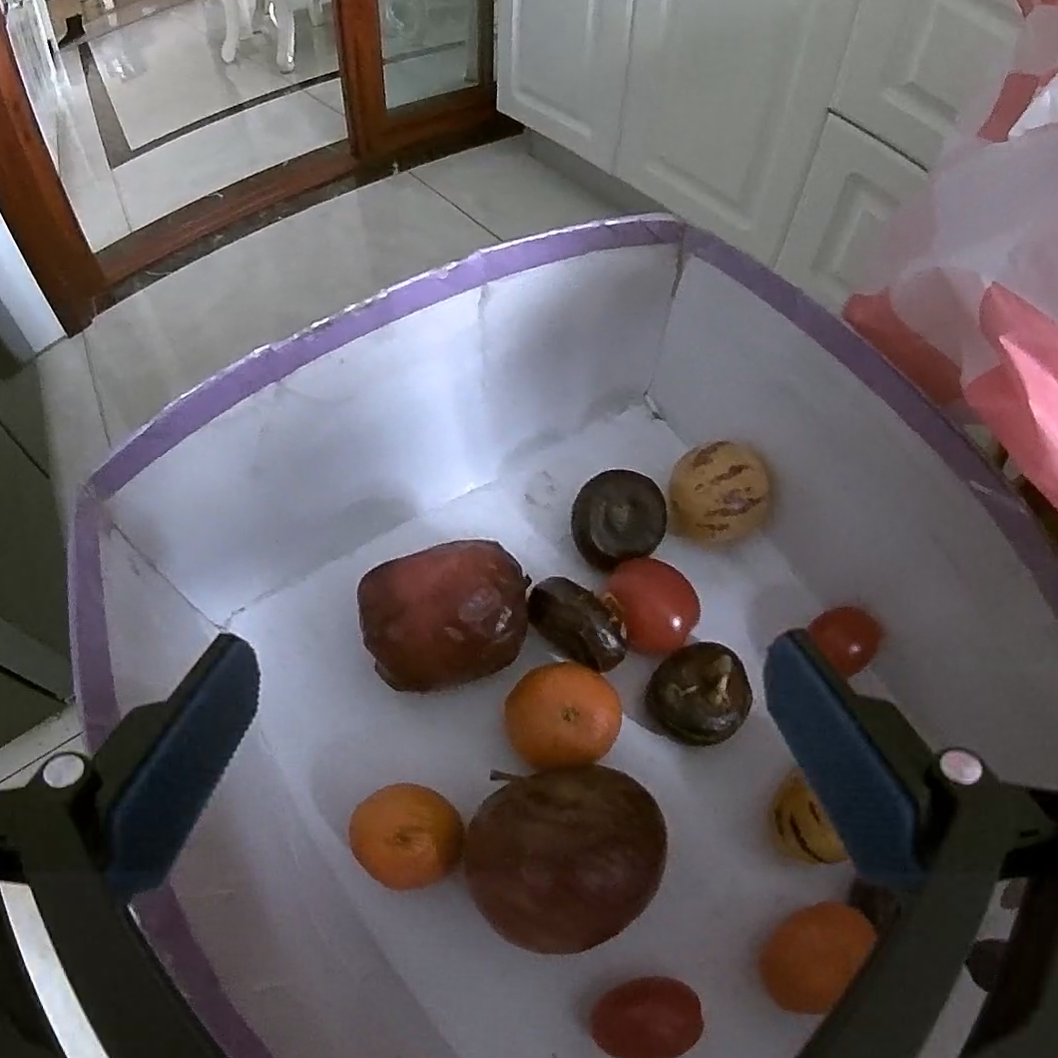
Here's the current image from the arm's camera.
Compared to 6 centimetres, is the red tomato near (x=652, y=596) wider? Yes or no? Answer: no
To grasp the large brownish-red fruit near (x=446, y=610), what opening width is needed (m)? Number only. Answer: 0.060
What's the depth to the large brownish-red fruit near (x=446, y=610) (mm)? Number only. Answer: 206
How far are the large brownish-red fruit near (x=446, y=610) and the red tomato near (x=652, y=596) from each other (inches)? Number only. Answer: 3.2
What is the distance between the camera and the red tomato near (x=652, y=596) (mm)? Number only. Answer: 232
